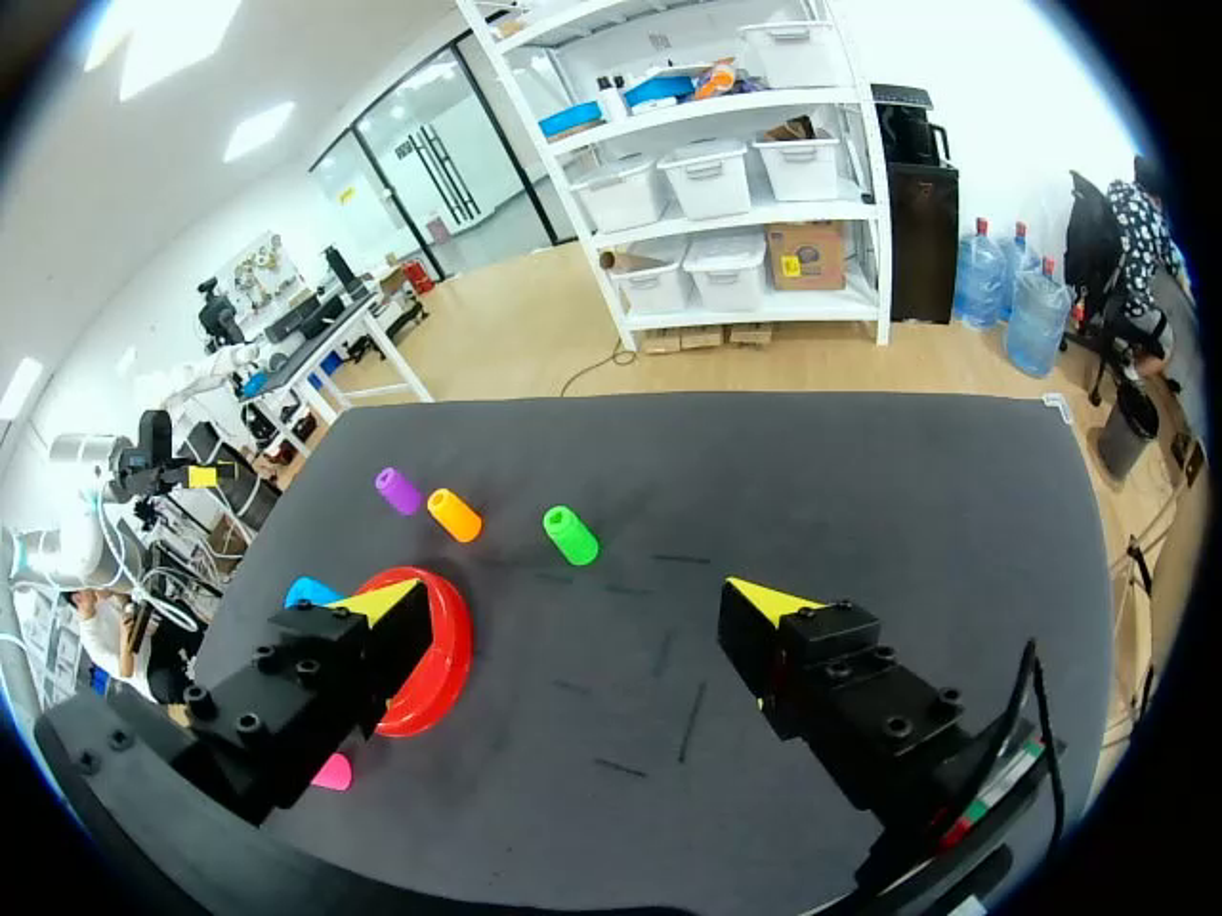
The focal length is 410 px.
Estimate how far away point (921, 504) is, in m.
0.230
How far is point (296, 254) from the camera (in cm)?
329.0
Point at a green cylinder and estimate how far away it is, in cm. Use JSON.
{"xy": [566, 529], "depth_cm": 29.3}
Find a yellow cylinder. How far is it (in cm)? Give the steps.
Pixel: (455, 516)
Opposite edges: (432, 492), (476, 536)
Apparent size = sqrt((476 - 432)^2 + (536 - 492)^2) = 62 px
True size: about 6.0 cm
Distance from the camera = focal length * true size / apparent size = 410 * 6.0 / 62 = 39.7 cm
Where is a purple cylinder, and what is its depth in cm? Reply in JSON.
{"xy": [392, 485], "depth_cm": 42.0}
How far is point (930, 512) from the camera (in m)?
0.221
